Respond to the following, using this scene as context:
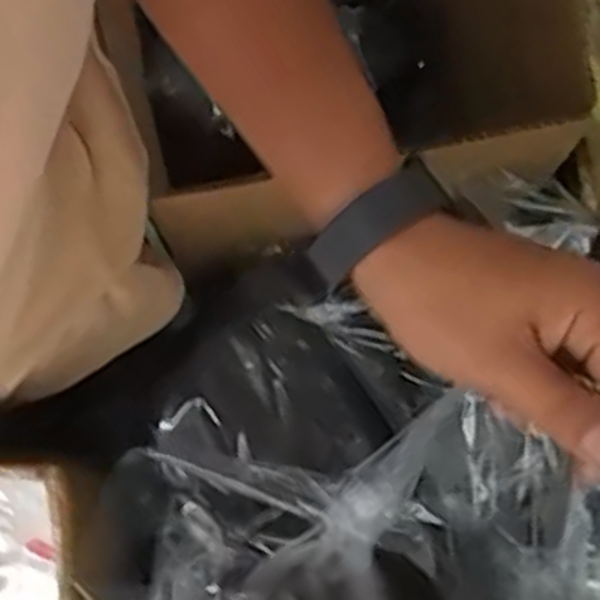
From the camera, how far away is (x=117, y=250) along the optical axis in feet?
1.72

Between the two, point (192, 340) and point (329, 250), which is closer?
point (329, 250)

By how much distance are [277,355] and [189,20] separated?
300 millimetres

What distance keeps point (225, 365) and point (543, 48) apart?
34.7cm

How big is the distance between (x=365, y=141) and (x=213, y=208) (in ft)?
0.85

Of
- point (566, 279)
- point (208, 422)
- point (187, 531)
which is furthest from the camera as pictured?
point (208, 422)

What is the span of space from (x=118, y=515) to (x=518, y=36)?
1.593 ft

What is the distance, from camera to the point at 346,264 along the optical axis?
40.2 cm

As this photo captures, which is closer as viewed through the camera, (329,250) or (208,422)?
(329,250)

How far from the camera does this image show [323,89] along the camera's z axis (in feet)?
1.32

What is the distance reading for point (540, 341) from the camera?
0.38 meters

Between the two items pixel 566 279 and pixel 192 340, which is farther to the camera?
pixel 192 340

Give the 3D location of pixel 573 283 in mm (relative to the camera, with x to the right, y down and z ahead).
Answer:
(106, -6, 367)

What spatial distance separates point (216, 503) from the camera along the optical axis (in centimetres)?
63.0

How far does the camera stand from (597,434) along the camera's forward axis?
363 mm

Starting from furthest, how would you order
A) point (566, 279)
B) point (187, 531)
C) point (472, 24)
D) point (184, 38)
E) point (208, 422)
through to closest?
1. point (472, 24)
2. point (208, 422)
3. point (187, 531)
4. point (184, 38)
5. point (566, 279)

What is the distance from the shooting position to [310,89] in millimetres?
404

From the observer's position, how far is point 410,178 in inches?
16.00

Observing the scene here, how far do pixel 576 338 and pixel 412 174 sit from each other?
0.321ft

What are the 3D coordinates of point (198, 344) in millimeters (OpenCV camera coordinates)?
(-72, 32, 676)

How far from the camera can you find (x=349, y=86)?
0.41 metres

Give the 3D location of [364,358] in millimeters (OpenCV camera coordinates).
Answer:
(45, 41, 664)
